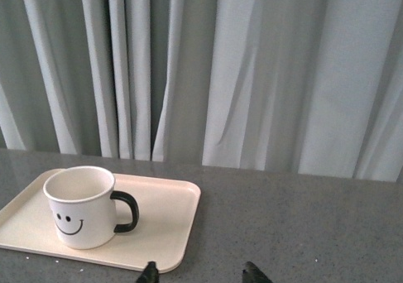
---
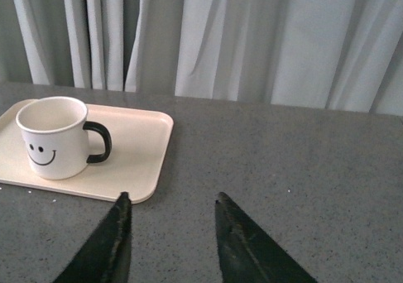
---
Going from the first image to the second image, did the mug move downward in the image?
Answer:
No
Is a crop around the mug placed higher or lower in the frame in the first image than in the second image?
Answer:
Lower
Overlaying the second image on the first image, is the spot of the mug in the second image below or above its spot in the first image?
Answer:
Above
